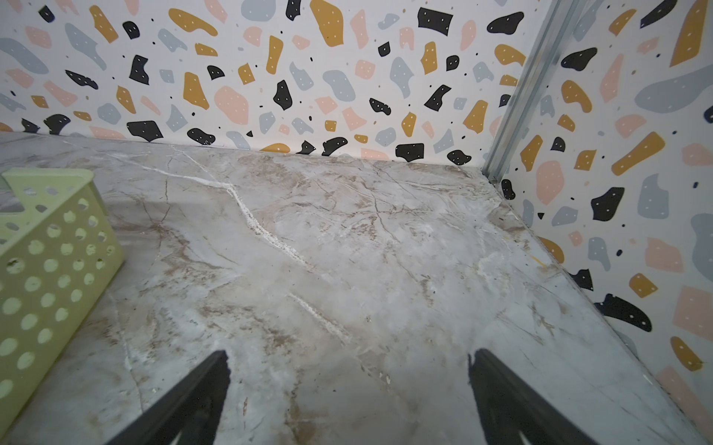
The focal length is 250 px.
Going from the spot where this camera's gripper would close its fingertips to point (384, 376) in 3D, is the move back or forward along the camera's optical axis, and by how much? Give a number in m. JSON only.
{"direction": "forward", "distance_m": 0.089}

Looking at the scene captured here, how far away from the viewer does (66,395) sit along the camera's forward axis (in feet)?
0.52

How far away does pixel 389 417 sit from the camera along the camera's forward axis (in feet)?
0.54

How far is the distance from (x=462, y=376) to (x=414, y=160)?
0.38 meters

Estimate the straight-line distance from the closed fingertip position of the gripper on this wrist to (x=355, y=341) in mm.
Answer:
114

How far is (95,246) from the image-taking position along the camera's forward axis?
0.662 ft

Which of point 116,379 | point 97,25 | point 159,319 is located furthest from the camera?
point 97,25

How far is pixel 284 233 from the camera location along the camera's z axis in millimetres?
288

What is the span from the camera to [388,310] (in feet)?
0.73

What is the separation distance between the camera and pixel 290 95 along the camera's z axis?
0.43 metres

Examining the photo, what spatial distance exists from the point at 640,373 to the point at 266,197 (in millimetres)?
397

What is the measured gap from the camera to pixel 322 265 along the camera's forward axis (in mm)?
257

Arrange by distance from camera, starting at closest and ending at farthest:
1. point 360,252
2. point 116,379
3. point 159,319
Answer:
1. point 116,379
2. point 159,319
3. point 360,252

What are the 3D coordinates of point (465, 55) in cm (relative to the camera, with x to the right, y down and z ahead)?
(18.0, -24.1, 39.3)

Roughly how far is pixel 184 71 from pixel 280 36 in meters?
0.17

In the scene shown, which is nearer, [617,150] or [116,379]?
[116,379]

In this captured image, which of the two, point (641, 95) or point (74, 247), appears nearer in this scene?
point (74, 247)

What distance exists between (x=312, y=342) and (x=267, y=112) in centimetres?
38.3

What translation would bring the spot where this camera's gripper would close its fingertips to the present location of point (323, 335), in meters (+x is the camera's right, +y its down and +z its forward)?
(-0.022, 0.038, 0.109)

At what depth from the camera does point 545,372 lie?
7.60 inches

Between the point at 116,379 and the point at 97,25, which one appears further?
the point at 97,25

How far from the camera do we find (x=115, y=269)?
226 mm

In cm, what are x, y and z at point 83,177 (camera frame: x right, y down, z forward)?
(-20.9, -3.1, 19.5)

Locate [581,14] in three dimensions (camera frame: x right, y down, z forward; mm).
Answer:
(316, -264, 344)

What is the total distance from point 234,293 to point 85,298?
4.16 inches

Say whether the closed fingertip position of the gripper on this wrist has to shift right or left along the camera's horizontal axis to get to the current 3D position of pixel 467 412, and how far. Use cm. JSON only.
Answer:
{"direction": "right", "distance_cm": 8.0}

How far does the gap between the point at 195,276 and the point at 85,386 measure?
93 millimetres
